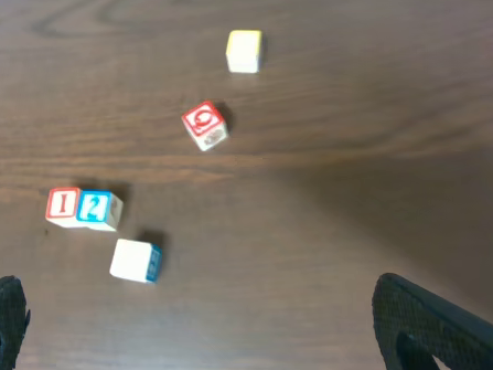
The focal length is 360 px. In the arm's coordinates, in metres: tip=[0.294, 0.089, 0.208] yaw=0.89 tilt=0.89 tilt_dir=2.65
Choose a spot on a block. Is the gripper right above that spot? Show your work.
Block: at (137, 255)
Going straight down, the gripper lands at: (255, 327)
Offset right in the image ≈ -0.090 m
Offset up in the image ≈ 0.054 m
Image right, in the arm's axes = (cos(yaw), sin(yaw)) = (cos(0.89), sin(0.89)) = (0.629, 0.777)
Image up, in the arm's axes = (-sin(yaw), cos(yaw)) = (-0.777, 0.629)
Move = offset right × image right + offset up × image up = -0.090 × (0.629, 0.777) + 0.054 × (-0.777, 0.629) = (-0.099, -0.036) m
Target = tip + move = (0.294, 0.089) + (-0.099, -0.036) = (0.195, 0.053) m
Distance to move = √((-0.099)² + (-0.036)²) = 0.105 m
Lined up (within 0.02 m)? 0.105 ≥ 0.02, so no
